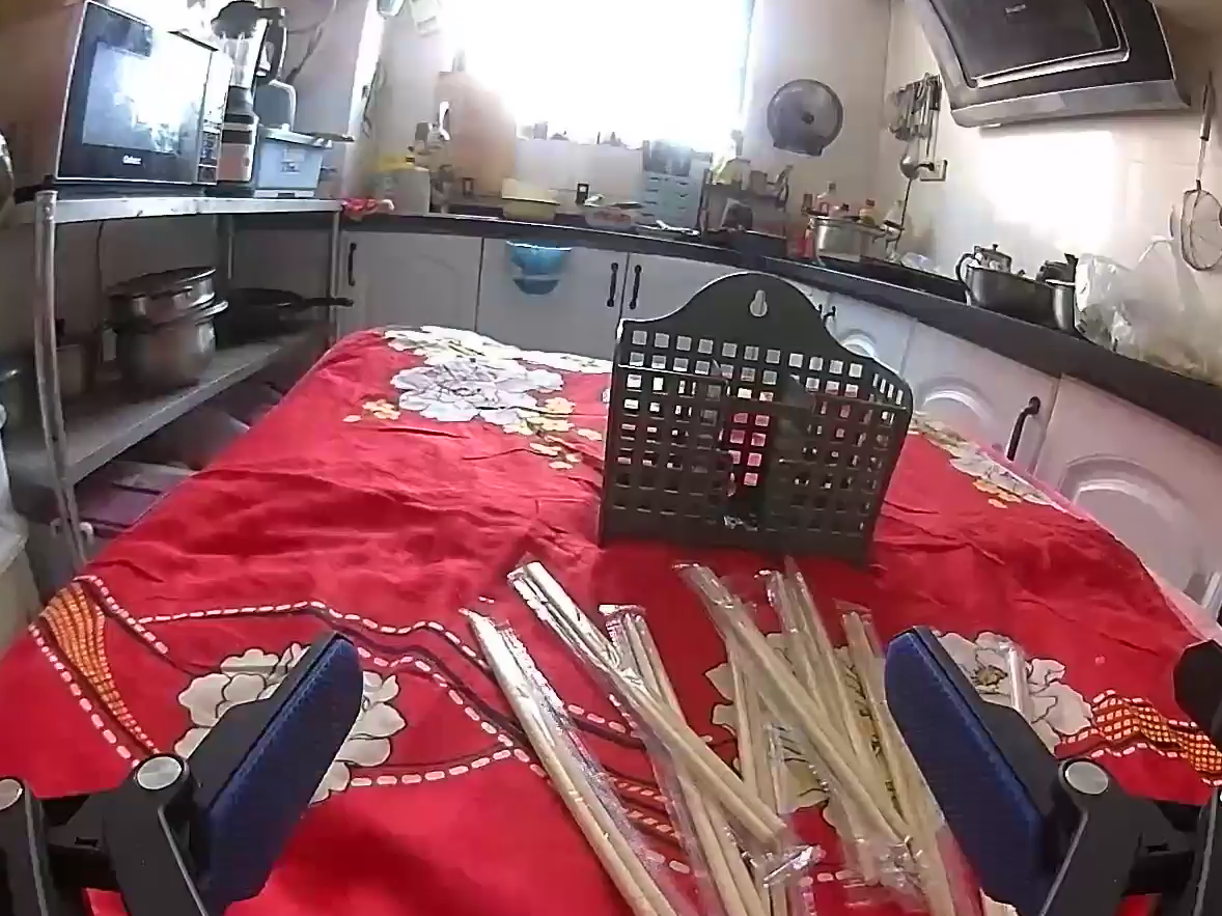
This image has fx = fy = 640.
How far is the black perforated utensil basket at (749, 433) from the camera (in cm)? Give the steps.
Real span ≈ 17.4 cm
Edge pixels: (748, 547), (771, 277)
Span in pixels = √((771 - 748)² + (547 - 277)²) = 271 px
Distance = focal length · real span / span in pixels = 640 · 17.4 / 271 = 41.1 cm
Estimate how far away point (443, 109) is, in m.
1.742
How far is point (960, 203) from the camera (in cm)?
165.1
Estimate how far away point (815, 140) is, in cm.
211.3
